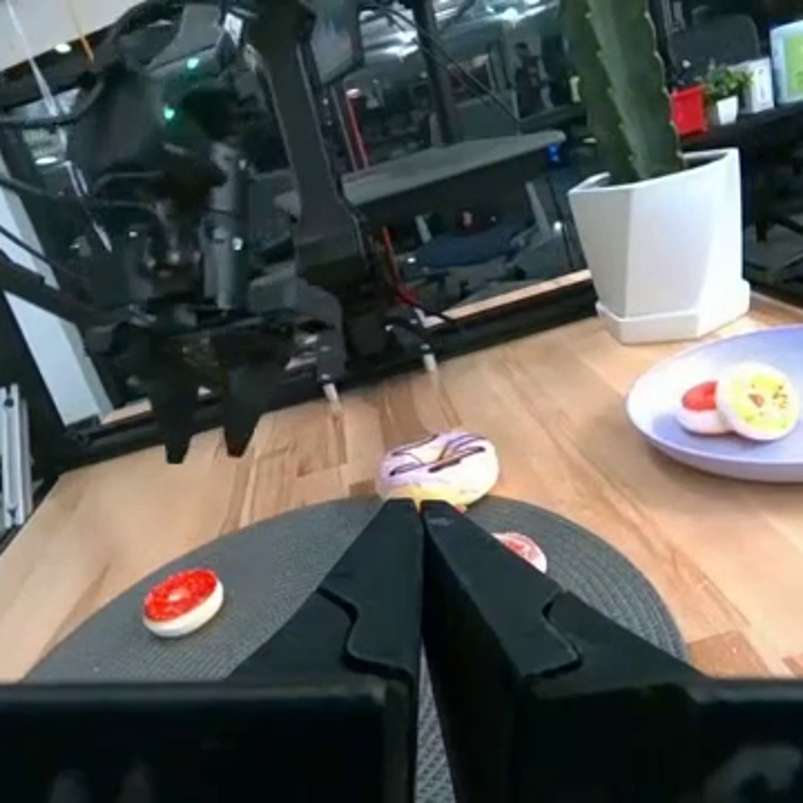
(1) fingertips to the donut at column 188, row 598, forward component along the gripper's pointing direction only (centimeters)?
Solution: 26.7
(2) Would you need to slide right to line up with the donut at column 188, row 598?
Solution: nope
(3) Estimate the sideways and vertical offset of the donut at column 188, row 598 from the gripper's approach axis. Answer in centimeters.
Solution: left: 11.1 / down: 20.3
